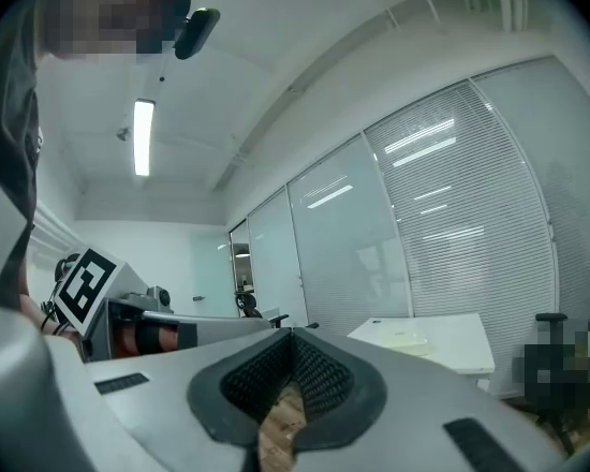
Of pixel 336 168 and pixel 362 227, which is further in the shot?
pixel 336 168

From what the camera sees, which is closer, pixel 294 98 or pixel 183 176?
pixel 294 98

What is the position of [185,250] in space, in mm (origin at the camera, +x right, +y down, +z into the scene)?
(-2059, 255, 2697)

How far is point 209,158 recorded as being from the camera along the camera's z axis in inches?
105.51

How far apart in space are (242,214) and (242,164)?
3.272 ft

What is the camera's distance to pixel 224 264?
10.268ft

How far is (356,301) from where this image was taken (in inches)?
51.21

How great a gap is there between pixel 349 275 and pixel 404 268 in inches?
18.95

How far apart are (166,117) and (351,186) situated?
2.601 m

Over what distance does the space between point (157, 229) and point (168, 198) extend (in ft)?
2.219

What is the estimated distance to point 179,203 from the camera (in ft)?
9.473

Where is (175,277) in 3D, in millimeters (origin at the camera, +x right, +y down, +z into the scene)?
(-2109, 708, 2430)

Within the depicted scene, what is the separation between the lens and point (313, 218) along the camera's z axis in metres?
1.708

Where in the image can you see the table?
(456, 348)

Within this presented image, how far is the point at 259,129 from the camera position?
2370 millimetres

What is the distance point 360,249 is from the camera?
51.71 inches

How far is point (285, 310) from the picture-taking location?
6.360 ft

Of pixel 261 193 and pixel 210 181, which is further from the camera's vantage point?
pixel 210 181
